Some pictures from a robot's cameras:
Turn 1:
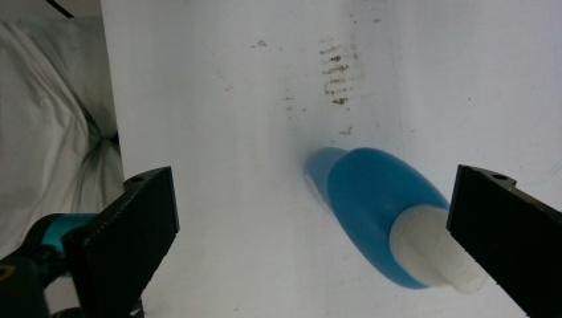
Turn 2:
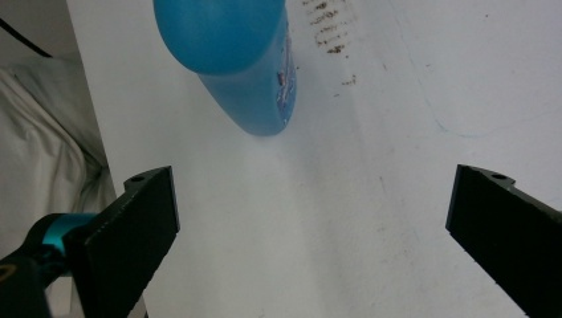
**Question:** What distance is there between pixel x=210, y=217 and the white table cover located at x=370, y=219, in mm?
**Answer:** 144 mm.

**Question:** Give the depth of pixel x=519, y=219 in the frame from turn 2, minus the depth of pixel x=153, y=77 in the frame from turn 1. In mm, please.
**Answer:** -237 mm.

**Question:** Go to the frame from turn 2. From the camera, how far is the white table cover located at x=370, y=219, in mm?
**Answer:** 254 mm.

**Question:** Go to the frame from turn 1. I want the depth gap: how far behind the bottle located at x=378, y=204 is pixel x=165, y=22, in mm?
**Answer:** 163 mm.

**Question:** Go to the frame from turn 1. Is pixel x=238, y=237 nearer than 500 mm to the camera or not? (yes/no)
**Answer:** Yes.

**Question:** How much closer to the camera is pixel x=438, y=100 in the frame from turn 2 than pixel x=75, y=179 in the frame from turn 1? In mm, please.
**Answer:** 151 mm.

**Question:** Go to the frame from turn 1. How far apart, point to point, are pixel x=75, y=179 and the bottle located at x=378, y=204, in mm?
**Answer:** 435 mm.

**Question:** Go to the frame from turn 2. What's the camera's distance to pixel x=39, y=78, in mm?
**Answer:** 396 mm.

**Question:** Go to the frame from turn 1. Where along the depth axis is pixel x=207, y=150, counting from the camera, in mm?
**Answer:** 308 mm.

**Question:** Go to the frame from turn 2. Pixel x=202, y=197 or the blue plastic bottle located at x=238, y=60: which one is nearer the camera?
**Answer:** The blue plastic bottle located at x=238, y=60.

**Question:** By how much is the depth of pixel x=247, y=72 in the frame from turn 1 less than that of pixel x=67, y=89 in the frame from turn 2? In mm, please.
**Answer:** 91 mm.

